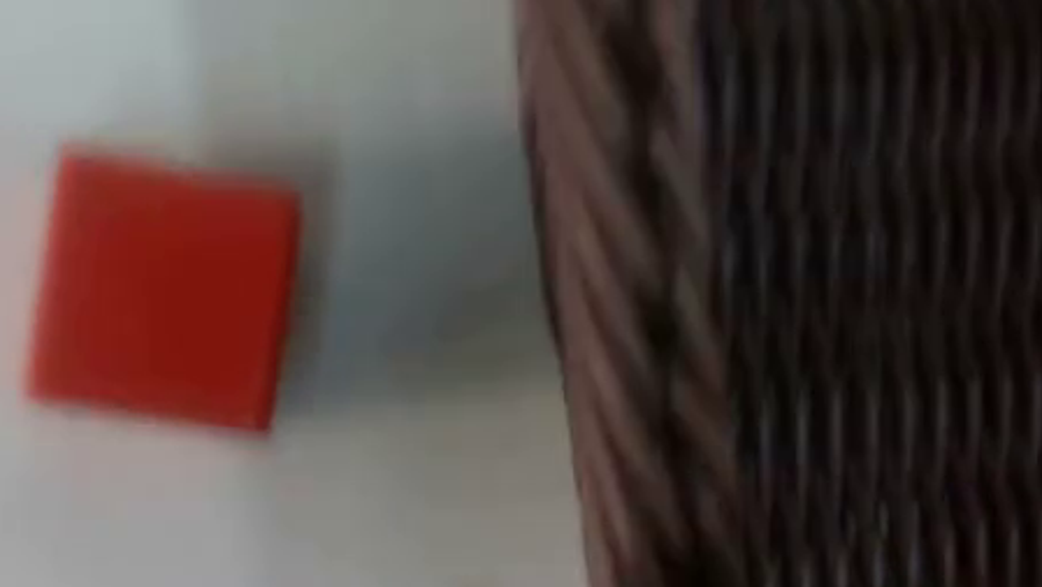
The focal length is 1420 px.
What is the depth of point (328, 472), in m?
0.205
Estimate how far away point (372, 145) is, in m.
0.210
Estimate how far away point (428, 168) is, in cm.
21.2
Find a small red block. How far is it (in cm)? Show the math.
Pixel: (168, 279)
Edges: (45, 273), (288, 309)
Apparent size = √((288 − 45)² + (309 − 273)²) = 246 px
Real size ≈ 3.0 cm
Depth = focal length × real size / apparent size = 1420 × 3.0 / 246 = 17.3 cm
